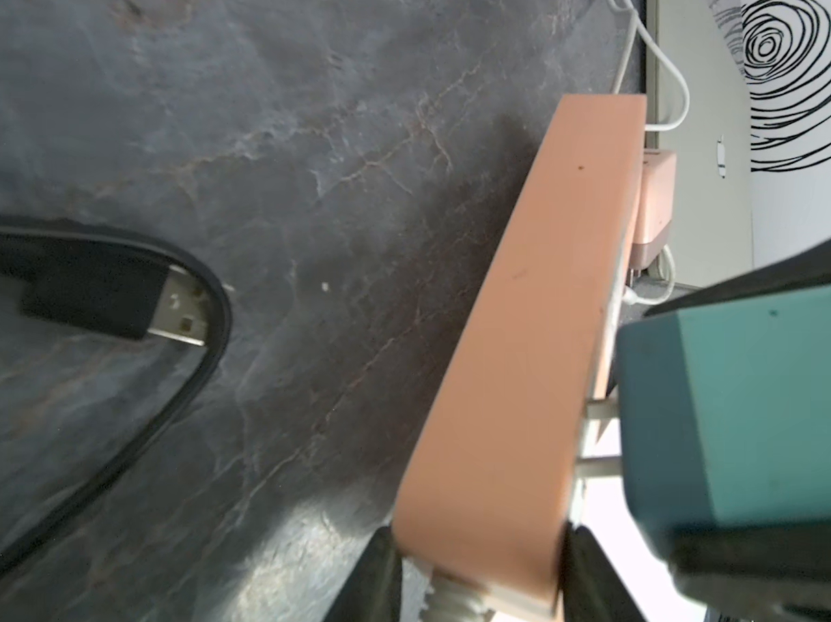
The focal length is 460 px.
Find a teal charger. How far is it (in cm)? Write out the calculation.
Pixel: (781, 423)
Edge pixels: (769, 296), (803, 521)
Span in the image = sqrt((803 - 769)^2 + (521 - 296)^2) = 228 px
Real span: about 3.8 cm
Distance from the camera = focal length * real span / span in the image = 460 * 3.8 / 228 = 7.7 cm
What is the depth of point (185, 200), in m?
0.090
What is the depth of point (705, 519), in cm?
7.1
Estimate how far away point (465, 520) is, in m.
0.082
